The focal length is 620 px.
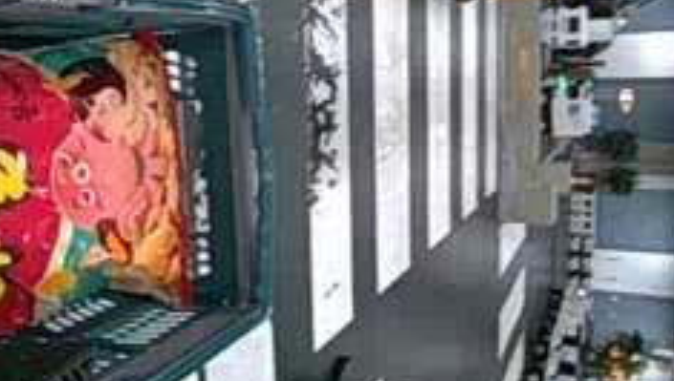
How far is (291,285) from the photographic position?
7.832 feet

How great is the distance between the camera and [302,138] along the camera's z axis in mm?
2404

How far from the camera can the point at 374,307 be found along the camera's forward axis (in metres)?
3.234

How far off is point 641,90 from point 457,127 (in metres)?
9.737

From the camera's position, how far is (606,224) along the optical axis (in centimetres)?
1351.3

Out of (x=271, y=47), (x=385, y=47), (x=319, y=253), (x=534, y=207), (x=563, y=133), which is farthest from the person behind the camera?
(x=563, y=133)

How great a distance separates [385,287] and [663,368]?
11.311m

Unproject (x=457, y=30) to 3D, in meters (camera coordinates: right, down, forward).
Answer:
(0.884, -1.186, 4.544)

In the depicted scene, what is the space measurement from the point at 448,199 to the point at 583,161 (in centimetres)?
962.2

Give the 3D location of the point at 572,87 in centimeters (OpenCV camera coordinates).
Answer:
(326.1, -144.1, 860.7)

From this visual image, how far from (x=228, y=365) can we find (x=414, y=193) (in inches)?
78.36

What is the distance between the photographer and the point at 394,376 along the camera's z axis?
3.584 metres

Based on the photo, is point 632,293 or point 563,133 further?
point 632,293

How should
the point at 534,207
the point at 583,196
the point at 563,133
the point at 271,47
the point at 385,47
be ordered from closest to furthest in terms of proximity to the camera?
the point at 271,47 < the point at 385,47 < the point at 534,207 < the point at 563,133 < the point at 583,196

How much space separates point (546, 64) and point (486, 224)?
13.632ft

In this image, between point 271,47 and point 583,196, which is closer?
point 271,47

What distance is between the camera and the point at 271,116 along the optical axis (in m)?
2.184

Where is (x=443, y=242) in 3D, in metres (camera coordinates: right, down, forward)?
(0.746, 0.361, 4.418)

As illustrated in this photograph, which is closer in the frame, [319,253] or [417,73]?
[319,253]

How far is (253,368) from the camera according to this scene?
2170 millimetres

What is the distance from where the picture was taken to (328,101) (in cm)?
260.2

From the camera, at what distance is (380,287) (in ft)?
10.746

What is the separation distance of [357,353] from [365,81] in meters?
1.317
